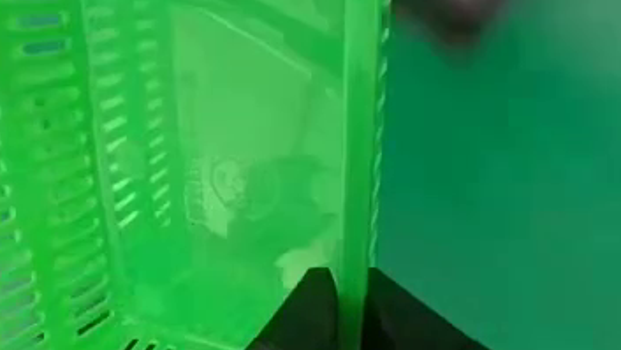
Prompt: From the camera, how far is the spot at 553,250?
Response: 0.270 m

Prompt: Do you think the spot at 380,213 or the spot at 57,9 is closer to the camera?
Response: the spot at 57,9

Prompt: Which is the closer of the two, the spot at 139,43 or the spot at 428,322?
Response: the spot at 428,322

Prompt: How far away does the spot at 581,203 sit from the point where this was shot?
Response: 0.262 m

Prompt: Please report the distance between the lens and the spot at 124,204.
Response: 0.199 m

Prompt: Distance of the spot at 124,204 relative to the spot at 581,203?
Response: 0.199 m

